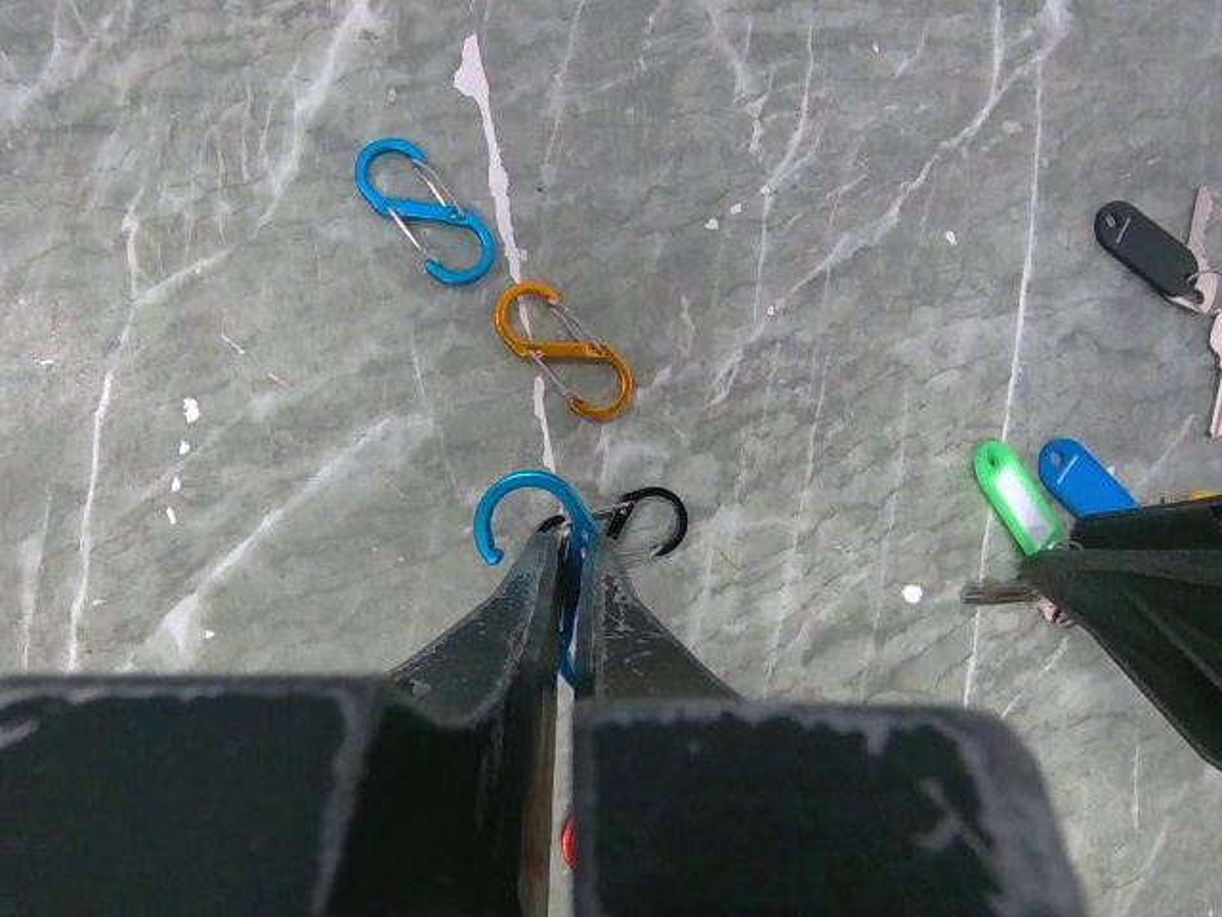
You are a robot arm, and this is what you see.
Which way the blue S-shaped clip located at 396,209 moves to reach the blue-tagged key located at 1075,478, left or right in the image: right.
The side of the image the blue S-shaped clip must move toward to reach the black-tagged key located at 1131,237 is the right.
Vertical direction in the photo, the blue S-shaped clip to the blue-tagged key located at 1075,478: down.
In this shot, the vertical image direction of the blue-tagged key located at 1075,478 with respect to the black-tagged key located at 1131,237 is down.
